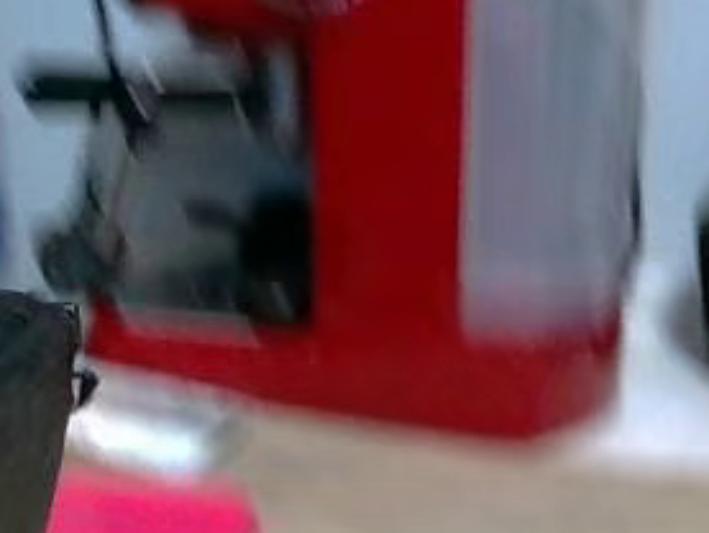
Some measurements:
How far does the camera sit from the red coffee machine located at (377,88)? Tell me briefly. Roughly 42.7 centimeters from the viewpoint.
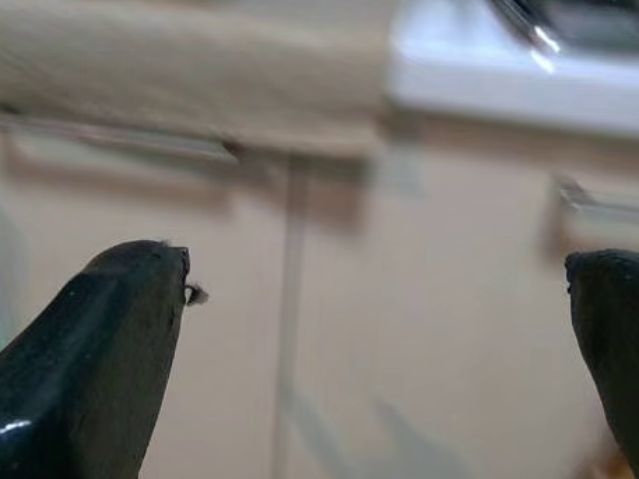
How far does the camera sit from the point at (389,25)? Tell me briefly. Roughly 37.8 centimeters from the viewpoint.
